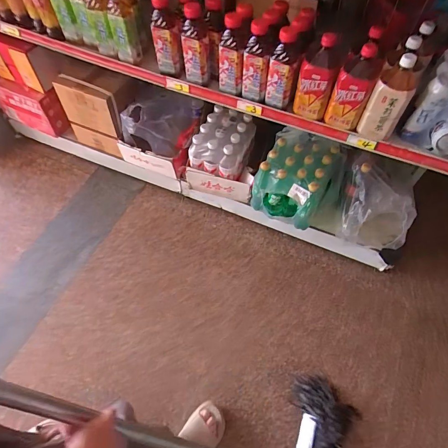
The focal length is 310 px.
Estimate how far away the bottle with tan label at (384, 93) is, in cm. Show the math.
Edge pixels: (413, 53), (368, 139)
Actual size ≈ 23.2 cm
Size in pixels = √((413 − 368)² + (139 − 53)²) = 97 px
Depth = focal length × actual size / size in pixels = 310 × 23.2 / 97 = 74.1 cm
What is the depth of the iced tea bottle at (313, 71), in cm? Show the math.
Edge pixels: (331, 32), (304, 118)
Actual size ≈ 22.4 cm
Size in pixels = √((331 − 304)² + (118 − 32)²) = 90 px
Depth = focal length × actual size / size in pixels = 310 × 22.4 / 90 = 77.2 cm
